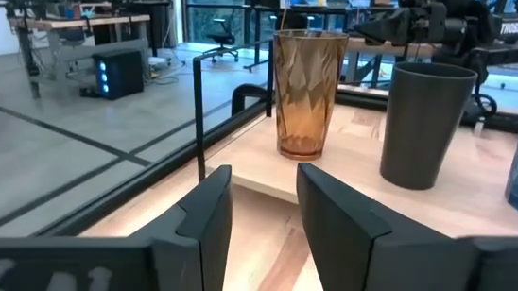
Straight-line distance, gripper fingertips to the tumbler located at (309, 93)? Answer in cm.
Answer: Around 26.3 cm.
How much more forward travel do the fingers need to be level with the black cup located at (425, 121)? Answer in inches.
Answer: Around 7.5 in.
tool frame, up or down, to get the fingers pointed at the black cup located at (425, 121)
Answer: Down.
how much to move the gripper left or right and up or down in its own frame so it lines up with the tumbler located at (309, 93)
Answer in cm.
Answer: Right 7.6 cm and down 3.2 cm.
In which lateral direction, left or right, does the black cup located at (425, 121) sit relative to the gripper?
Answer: Right.
